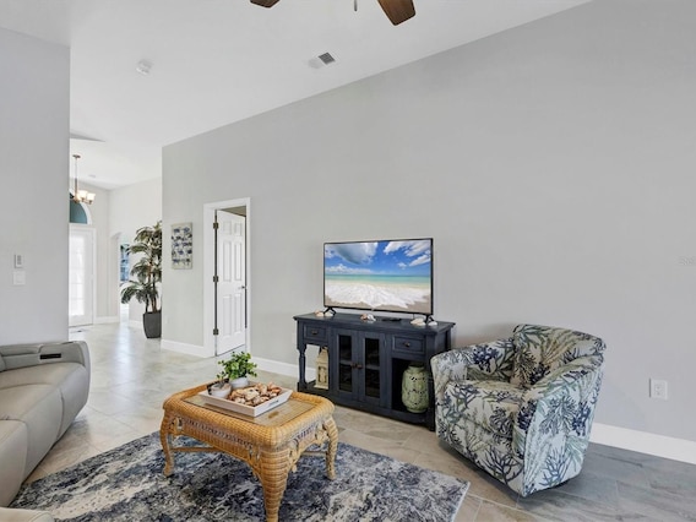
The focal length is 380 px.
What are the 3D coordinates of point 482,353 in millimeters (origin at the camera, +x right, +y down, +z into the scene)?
(974, 676, 2808)

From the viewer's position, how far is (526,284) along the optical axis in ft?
9.96

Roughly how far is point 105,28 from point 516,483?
4.26m

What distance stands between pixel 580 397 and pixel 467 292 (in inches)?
49.0

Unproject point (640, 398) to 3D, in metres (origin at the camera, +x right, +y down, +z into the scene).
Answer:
(1.99, 0.94, 2.68)

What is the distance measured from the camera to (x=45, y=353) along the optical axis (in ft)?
9.34

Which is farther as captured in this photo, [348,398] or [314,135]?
[314,135]

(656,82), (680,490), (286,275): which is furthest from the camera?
(286,275)

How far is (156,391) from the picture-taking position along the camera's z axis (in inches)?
146

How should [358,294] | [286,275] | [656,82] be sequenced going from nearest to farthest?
[656,82], [358,294], [286,275]

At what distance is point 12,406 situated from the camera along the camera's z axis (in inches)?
78.0

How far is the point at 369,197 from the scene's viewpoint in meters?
3.81

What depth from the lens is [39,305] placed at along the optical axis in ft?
10.4

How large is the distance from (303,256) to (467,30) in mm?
2603

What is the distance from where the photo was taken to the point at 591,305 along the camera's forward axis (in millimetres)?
2821

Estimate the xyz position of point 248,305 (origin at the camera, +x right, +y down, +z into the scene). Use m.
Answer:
(-1.26, 0.56, 4.71)

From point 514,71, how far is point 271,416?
3.13m

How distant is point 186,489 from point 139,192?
23.4 ft

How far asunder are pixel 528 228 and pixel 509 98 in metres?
1.07

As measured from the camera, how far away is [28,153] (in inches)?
122

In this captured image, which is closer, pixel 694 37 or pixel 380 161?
pixel 694 37

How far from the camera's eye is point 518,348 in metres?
2.82

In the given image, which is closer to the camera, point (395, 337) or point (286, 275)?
point (395, 337)
